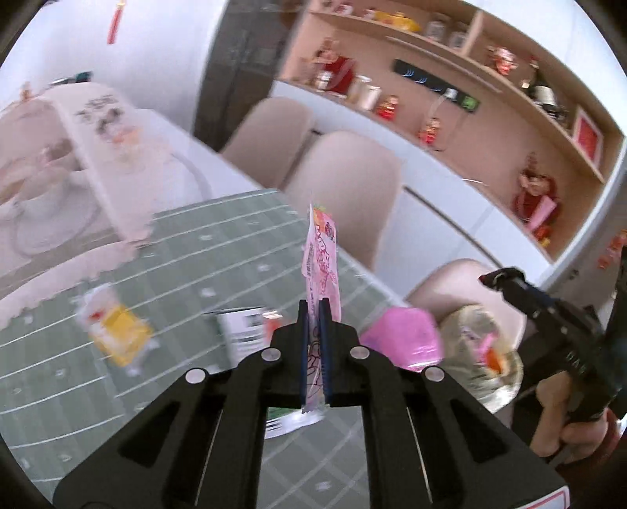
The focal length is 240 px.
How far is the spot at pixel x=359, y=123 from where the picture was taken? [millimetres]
956 mm.
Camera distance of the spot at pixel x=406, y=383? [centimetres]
Roughly 6.5 cm.
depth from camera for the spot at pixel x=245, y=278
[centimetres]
Around 33.9 cm.
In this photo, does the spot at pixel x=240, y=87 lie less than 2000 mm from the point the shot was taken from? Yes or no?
yes
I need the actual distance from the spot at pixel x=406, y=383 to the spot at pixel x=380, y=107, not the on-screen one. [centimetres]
My estimate is 131.0 cm.
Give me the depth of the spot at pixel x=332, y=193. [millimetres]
Looks like 908 mm.
